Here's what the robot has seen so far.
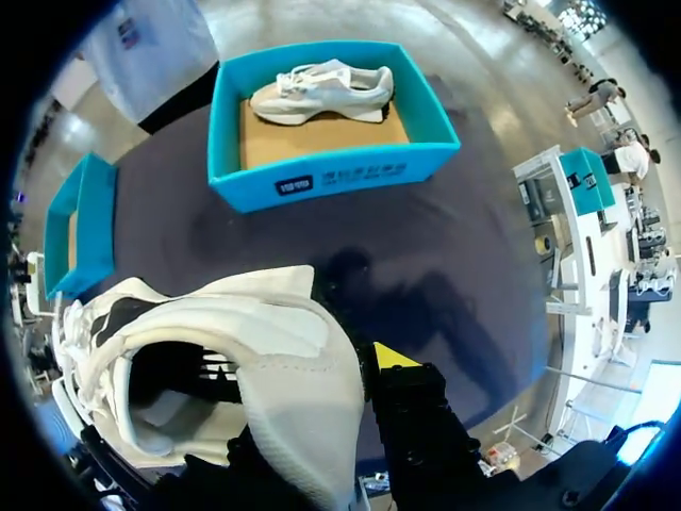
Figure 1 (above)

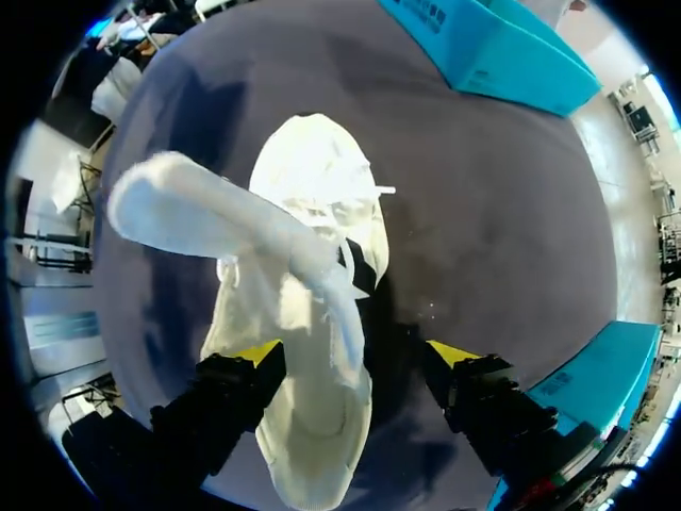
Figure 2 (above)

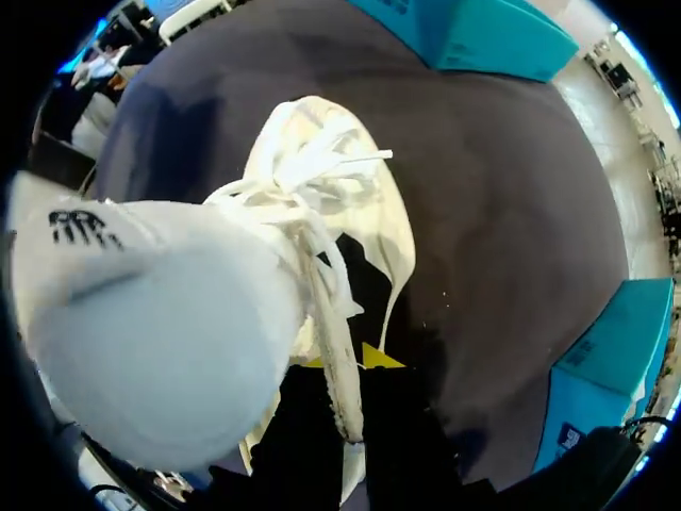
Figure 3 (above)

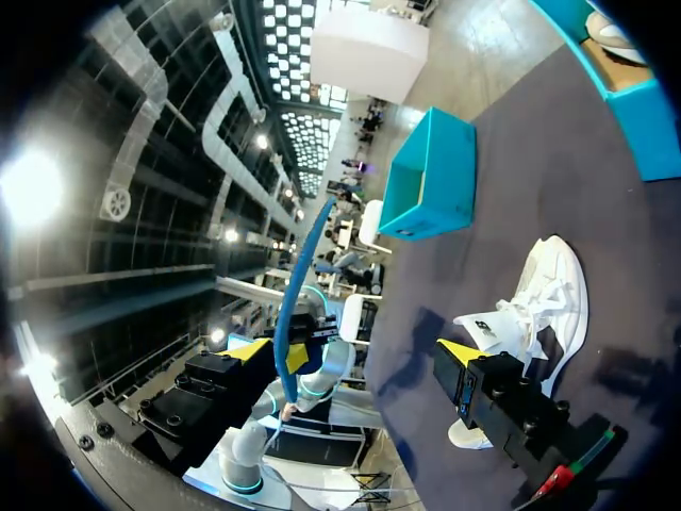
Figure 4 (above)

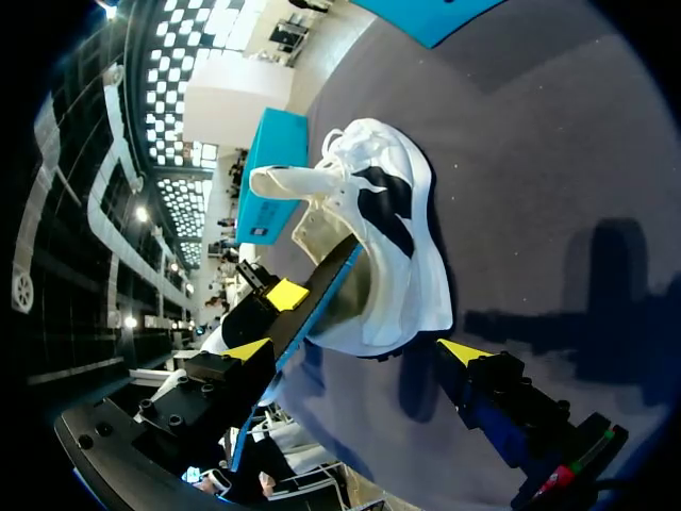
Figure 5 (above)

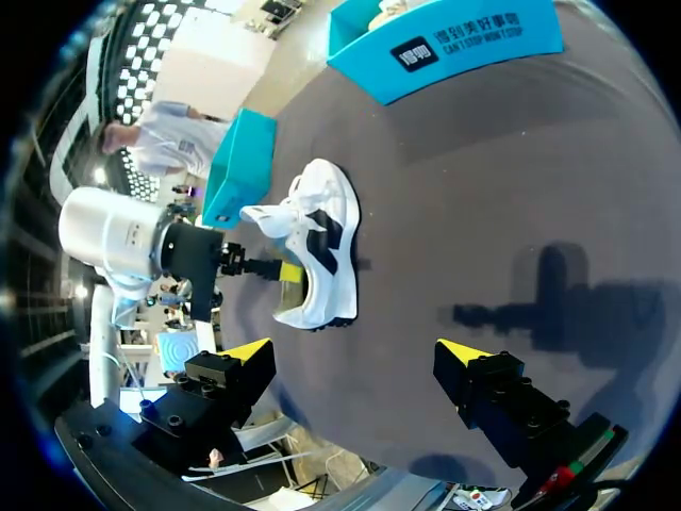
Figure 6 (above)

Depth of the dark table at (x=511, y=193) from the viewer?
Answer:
0.203m
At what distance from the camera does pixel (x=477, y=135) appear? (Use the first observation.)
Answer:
0.468m
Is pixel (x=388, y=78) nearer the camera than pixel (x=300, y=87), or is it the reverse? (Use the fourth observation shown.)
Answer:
pixel (x=388, y=78)
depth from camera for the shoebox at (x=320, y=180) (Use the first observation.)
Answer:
0.323m
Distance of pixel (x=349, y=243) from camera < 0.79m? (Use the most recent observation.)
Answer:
yep
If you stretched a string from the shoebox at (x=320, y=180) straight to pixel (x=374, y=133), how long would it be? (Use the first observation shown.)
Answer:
0.195m
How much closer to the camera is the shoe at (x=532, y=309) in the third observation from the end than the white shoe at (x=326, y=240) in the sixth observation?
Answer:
0.156m
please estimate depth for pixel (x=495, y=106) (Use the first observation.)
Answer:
1.528m
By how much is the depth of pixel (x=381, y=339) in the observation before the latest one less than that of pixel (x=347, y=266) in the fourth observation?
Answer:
3.597m
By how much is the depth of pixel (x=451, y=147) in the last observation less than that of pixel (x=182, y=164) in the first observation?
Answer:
0.097m
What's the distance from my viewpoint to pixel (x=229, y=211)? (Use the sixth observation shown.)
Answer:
0.664m
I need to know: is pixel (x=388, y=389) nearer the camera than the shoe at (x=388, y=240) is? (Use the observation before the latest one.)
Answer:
nope
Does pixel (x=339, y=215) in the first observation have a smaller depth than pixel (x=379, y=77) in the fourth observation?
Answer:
yep
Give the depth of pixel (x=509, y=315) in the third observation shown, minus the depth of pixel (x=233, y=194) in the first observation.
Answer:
-0.098m
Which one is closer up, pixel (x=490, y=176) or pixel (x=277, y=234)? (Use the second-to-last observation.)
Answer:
pixel (x=490, y=176)
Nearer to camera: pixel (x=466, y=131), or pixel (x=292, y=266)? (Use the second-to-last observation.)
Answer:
pixel (x=466, y=131)
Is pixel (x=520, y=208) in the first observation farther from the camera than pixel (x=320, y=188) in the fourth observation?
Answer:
nope
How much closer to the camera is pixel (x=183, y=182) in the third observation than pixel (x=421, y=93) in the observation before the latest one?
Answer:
0.033m
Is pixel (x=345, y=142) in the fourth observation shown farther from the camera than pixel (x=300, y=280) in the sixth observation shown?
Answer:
yep
